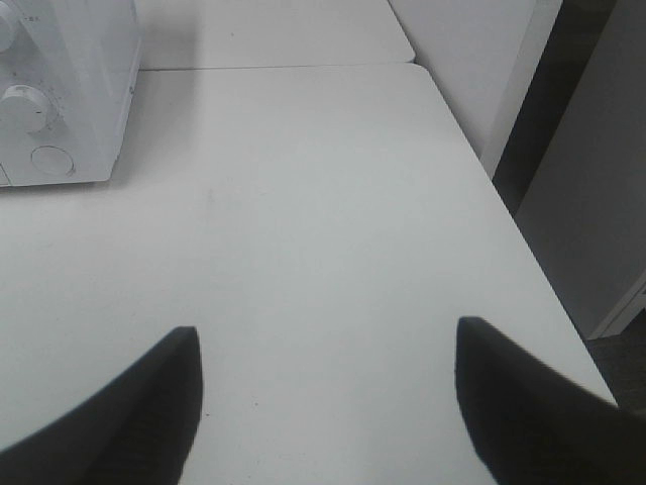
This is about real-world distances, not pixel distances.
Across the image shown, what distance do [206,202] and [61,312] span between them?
0.540ft

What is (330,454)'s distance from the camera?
1.144 ft

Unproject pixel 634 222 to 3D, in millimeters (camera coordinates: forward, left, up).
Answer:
(1015, -620, 2)

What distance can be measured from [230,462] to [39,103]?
1.055 ft

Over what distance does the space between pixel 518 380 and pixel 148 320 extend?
1.225 ft

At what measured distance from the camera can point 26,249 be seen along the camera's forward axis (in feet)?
1.512

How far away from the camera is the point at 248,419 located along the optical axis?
36.2 cm

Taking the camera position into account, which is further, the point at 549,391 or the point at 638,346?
the point at 638,346

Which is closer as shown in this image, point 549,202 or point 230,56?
point 230,56

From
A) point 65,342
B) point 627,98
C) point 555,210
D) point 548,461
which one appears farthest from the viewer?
point 555,210

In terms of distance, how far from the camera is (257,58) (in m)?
0.711

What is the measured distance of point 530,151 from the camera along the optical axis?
1547 millimetres

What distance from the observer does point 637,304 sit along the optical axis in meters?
1.122

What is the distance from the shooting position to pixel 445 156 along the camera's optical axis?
22.88 inches

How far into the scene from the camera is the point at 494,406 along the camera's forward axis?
3.98 inches

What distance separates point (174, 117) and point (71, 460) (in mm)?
582

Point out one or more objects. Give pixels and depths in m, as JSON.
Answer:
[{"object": "microwave", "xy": [71, 91], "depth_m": 0.432}]

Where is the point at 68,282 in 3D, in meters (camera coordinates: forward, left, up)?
(0.437, 0.219, -0.051)
